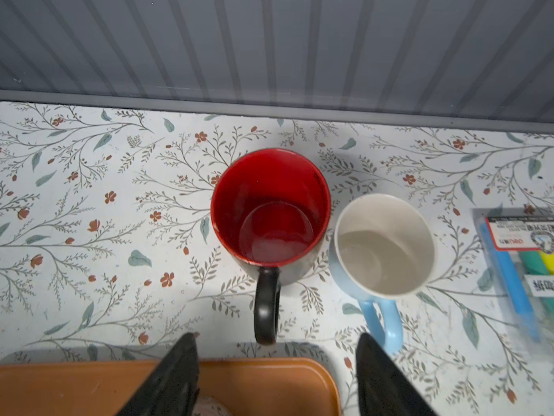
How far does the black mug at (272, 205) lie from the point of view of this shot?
About 338 millimeters

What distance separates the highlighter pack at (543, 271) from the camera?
About 289 millimeters

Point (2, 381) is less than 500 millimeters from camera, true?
Yep

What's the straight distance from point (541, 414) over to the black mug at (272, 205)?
About 323 millimeters

